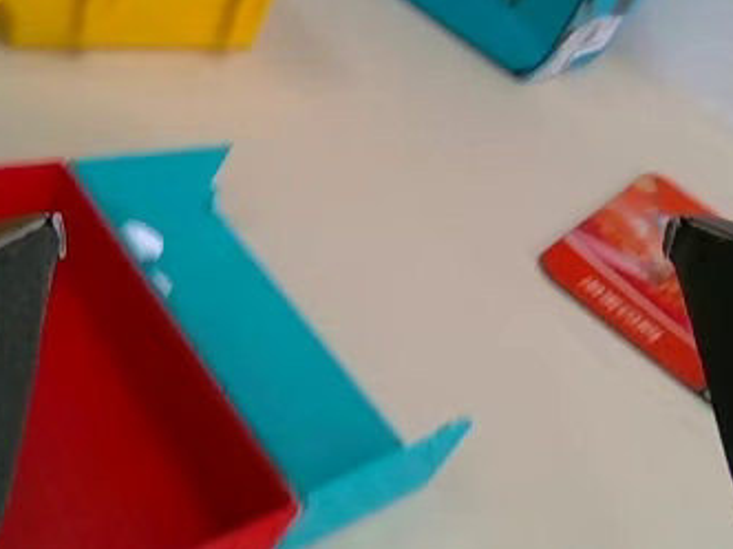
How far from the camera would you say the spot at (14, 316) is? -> 8.5 centimeters
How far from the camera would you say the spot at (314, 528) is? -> 26.1 centimeters
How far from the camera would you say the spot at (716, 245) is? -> 9.3 centimeters
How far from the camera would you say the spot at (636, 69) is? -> 78.3 centimeters
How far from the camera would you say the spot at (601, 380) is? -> 41.7 centimeters
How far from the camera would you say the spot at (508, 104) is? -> 65.0 centimeters
